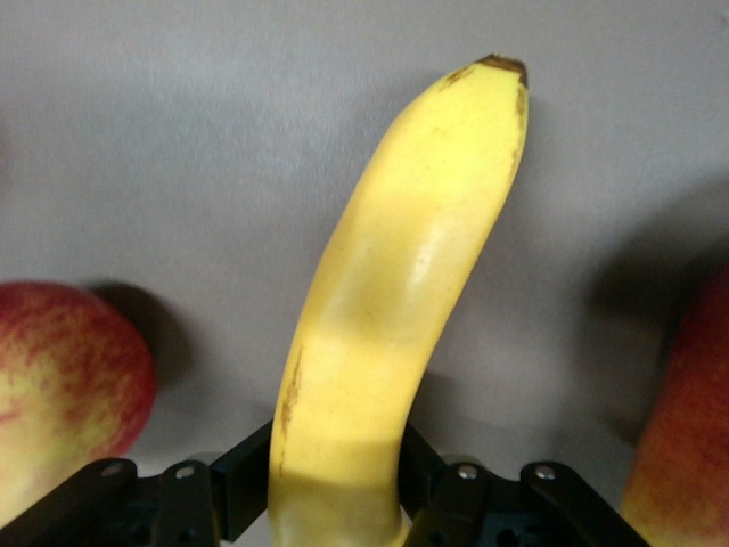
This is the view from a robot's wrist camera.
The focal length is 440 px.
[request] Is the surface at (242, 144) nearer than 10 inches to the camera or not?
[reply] yes
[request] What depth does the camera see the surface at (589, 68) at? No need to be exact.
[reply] 5 inches
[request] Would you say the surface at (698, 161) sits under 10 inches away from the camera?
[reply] yes
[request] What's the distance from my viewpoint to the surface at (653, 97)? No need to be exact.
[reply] 5 inches
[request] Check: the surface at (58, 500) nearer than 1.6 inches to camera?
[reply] no
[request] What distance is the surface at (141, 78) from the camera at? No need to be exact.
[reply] 6 inches
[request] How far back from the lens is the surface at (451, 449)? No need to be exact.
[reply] 6 inches
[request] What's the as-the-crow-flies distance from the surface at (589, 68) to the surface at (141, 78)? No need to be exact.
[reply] 6 inches
